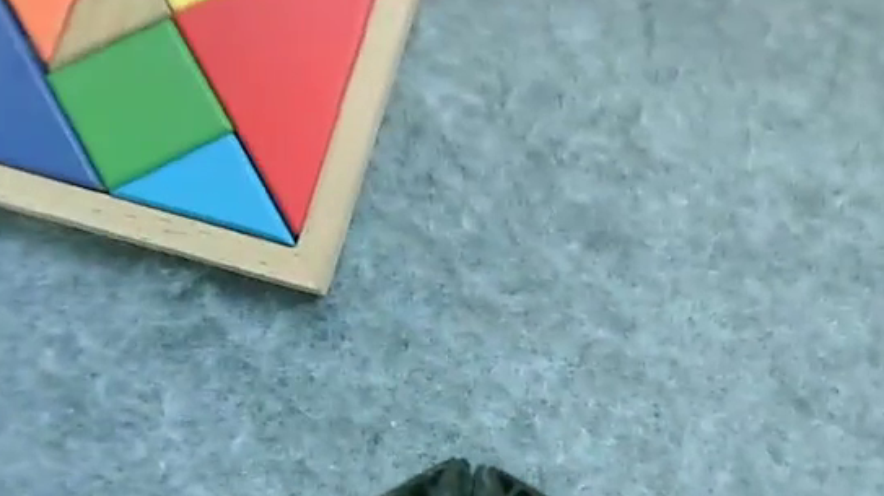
With a gradient filter shading the upper part of the frame, which of the blue triangle @ (212, 184) or the red triangle @ (277, 38) receives heavier shading? -> the red triangle
If we want the red triangle @ (277, 38) and the green square less likely to touch, which way should the red triangle @ (277, 38) be nudged sideways in the picture, right or left? -> right
To find the green square in the image after spotting the red triangle @ (277, 38), should I look left or right? -> left
Suppose the gripper picks items starting from the bottom of the frame and working up. Which of the green square or the blue triangle @ (212, 184) does it pick first? -> the blue triangle
